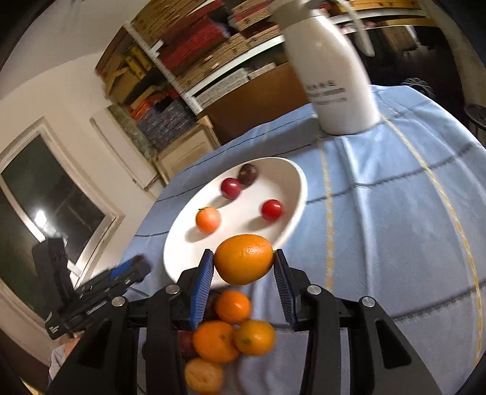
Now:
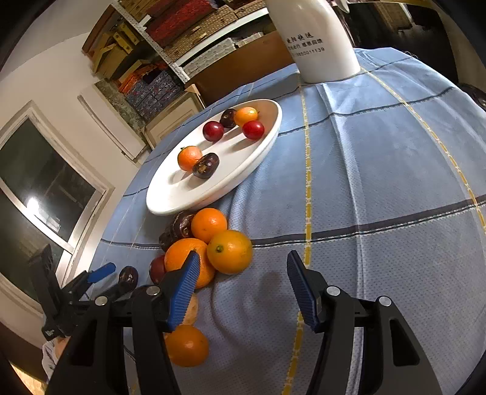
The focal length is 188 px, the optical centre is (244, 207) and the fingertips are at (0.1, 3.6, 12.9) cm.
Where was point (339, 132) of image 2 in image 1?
[361, 209]
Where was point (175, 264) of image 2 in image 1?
[204, 348]
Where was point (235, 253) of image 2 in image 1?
[261, 344]
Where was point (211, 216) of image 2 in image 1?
[235, 301]
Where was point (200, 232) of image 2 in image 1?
[225, 316]
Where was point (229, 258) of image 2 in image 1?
[254, 347]
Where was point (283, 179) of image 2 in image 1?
[304, 263]
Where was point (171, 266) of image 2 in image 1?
[200, 349]
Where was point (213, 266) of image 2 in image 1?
[239, 349]
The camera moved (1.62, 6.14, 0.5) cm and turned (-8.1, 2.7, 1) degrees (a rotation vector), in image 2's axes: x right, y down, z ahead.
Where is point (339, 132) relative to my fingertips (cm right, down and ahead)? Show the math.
Match in image 1: (361, 209)
Lens distortion: too large to triangulate
Estimated depth ≈ 18.7 cm
Right of the camera ≈ 11.1 cm
Down from the camera ≈ -8.8 cm
Offset = (right, down, depth) − fingertips = (11.1, -8.8, 18.7) − (0.1, 3.6, 12.9) = (11.0, -12.4, 5.8) cm
Would closing now pinch that exact spot? no
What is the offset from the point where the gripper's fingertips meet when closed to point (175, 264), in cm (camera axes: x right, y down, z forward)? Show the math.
Match in image 1: (204, 348)
Lens distortion: too large to triangulate
Estimated depth ≈ 14.4 cm
Right of the camera ≈ -5.8 cm
Down from the camera ≈ 4.8 cm
Offset = (right, down, depth) − fingertips = (-5.8, 4.8, 14.4) − (0.1, 3.6, 12.9) = (-5.9, 1.2, 1.5) cm
Would closing now pinch that exact spot? no
